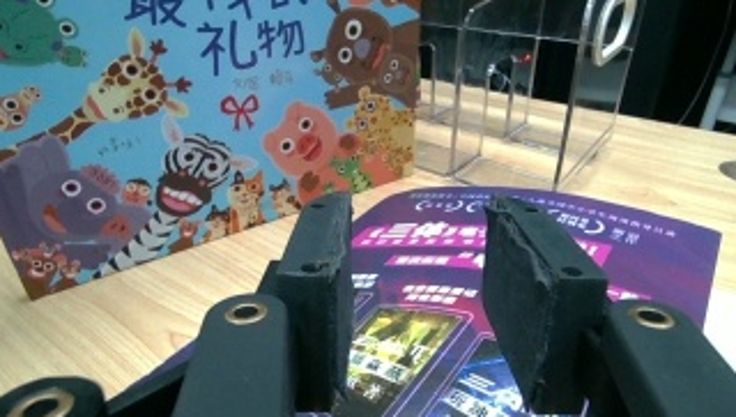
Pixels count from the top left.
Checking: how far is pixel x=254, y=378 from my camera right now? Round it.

About 6 cm.

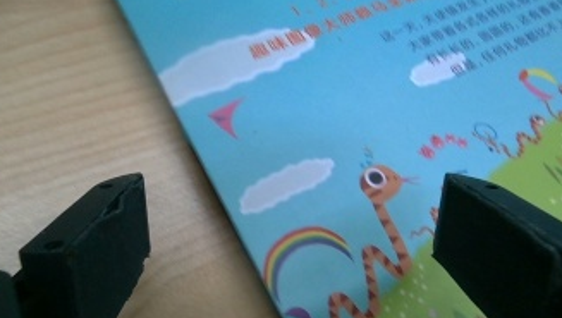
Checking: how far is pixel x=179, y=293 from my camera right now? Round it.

About 10 cm.

